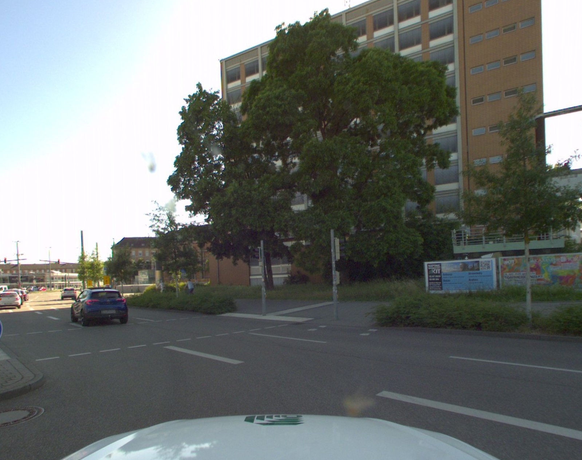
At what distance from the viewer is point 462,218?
10.4 m

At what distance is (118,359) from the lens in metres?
7.04

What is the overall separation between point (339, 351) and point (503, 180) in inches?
254

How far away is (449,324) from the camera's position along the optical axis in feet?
34.6

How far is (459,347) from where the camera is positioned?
791cm

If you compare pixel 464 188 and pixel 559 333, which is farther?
pixel 464 188

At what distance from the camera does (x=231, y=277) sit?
1734 inches

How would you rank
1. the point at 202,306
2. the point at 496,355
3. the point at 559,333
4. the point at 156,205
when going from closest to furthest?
1. the point at 496,355
2. the point at 559,333
3. the point at 202,306
4. the point at 156,205

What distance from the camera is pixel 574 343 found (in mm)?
8069

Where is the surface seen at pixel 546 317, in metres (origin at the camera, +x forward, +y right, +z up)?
(9.03, 6.32, -2.17)

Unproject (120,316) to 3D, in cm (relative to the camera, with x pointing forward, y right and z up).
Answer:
(1380, -705, -347)

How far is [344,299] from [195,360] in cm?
1472

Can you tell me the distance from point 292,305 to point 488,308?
1160 cm

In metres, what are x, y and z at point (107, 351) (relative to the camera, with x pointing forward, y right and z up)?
(8.14, -4.57, -2.92)

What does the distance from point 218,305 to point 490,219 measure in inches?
510

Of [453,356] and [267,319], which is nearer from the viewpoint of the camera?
[453,356]

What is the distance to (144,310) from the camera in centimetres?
2314

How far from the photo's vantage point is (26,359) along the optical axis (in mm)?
6669

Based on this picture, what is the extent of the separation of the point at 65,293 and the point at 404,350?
50630 mm

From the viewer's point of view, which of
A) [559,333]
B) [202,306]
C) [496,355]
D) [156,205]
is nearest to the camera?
[496,355]

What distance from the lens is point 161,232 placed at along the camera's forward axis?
21878mm

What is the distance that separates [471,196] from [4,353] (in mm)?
13431

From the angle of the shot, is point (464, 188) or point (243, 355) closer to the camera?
point (243, 355)
